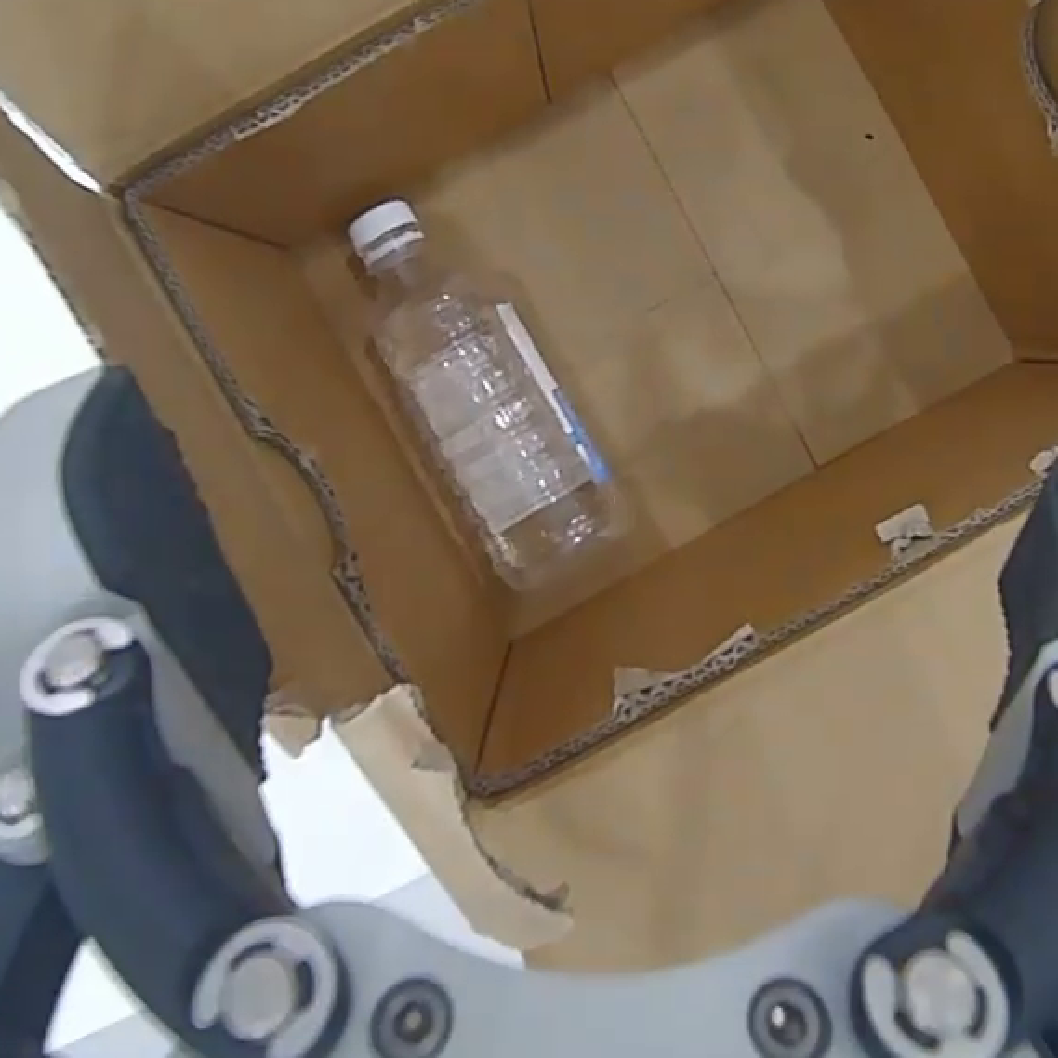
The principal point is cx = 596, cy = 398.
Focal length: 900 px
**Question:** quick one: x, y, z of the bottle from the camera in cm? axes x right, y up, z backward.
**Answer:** -4.8, -1.6, -39.2

